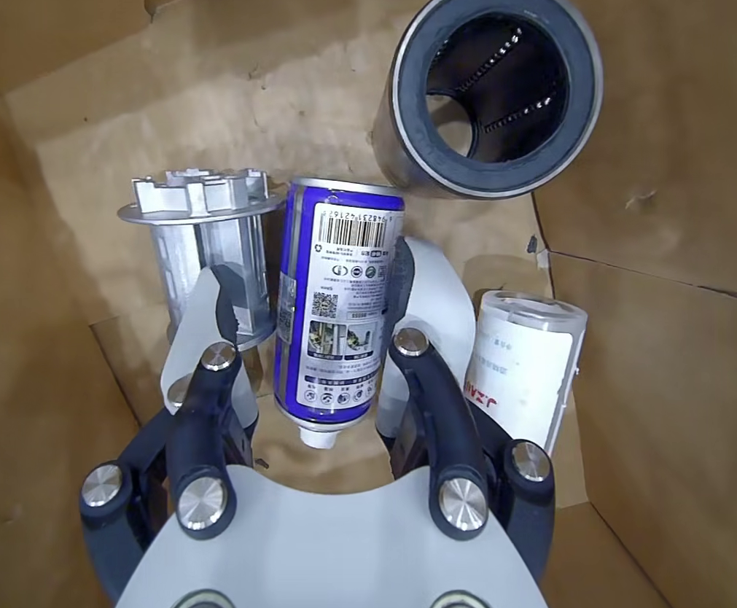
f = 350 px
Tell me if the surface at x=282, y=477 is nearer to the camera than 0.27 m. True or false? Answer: true
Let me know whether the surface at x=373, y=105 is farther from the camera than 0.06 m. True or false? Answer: true
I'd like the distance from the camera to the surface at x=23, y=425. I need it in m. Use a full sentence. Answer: The distance from the camera to the surface at x=23, y=425 comes out to 0.127 m.
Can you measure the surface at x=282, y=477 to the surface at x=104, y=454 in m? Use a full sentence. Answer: The real-world distance between the surface at x=282, y=477 and the surface at x=104, y=454 is approximately 0.083 m.
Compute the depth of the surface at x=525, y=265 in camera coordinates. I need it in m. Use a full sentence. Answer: From the viewpoint of this photo, the surface at x=525, y=265 is 0.162 m away.
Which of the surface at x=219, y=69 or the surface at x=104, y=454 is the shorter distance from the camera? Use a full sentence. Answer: Looking at the surface at x=219, y=69 and the surface at x=104, y=454, the camera sits closer to the surface at x=219, y=69.
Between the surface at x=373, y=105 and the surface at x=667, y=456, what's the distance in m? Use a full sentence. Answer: The real-world distance between the surface at x=373, y=105 and the surface at x=667, y=456 is approximately 0.169 m.
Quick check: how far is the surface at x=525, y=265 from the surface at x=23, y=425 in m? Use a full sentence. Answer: A string stretched from the surface at x=525, y=265 to the surface at x=23, y=425 would measure 0.213 m.
